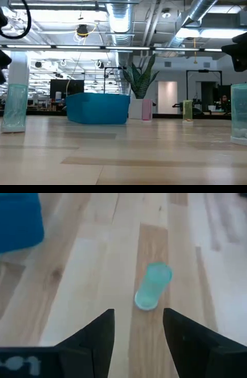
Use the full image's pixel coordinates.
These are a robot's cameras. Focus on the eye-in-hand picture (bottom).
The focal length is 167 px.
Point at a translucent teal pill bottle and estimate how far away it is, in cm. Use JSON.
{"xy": [153, 285], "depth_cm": 14.9}
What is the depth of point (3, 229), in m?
0.173
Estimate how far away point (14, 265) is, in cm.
19.1
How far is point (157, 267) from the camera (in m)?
0.150
